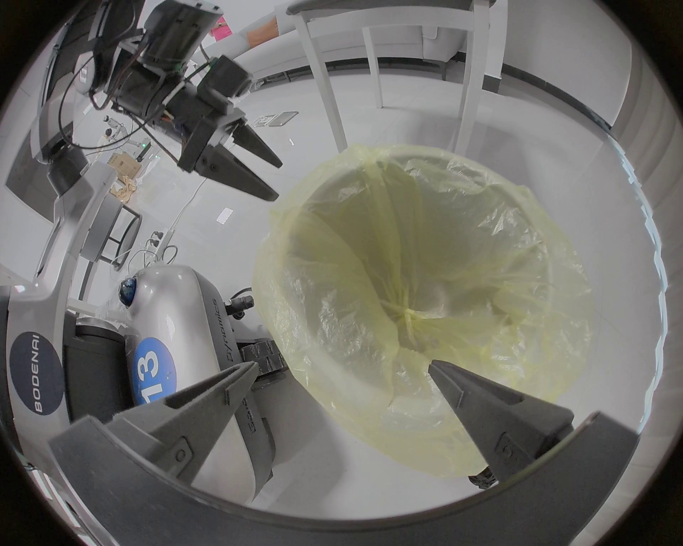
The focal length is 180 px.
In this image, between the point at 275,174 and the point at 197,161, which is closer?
the point at 197,161

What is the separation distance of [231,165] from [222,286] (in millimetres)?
453

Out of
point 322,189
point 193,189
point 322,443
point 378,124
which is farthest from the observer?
point 193,189

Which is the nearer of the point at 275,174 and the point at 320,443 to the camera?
the point at 320,443

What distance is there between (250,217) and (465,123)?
0.623 meters

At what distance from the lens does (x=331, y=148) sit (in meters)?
0.559

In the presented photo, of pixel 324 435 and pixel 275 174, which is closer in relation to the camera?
pixel 324 435

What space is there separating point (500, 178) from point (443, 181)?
2.37 inches

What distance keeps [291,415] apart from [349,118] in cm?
97.2

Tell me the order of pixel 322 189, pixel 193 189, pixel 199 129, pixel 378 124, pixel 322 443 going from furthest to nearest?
1. pixel 193 189
2. pixel 378 124
3. pixel 322 443
4. pixel 322 189
5. pixel 199 129

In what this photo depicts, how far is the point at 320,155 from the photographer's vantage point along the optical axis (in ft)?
1.829

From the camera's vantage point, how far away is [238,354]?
8.53 inches

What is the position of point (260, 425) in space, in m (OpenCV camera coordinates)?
(-0.098, 0.185, 0.175)

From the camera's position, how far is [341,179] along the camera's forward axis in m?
0.171

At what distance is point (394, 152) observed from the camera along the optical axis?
163 mm

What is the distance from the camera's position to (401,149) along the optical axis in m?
0.163

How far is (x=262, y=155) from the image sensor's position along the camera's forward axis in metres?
0.201

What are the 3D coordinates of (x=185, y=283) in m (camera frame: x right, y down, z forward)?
(-0.204, 0.013, 0.199)

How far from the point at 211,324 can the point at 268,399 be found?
0.846 feet

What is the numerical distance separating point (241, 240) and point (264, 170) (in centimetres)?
30.5

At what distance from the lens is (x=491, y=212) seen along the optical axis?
0.500 feet

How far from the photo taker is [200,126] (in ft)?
0.309

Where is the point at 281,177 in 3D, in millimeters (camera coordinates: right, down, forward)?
(-199, -324, 565)
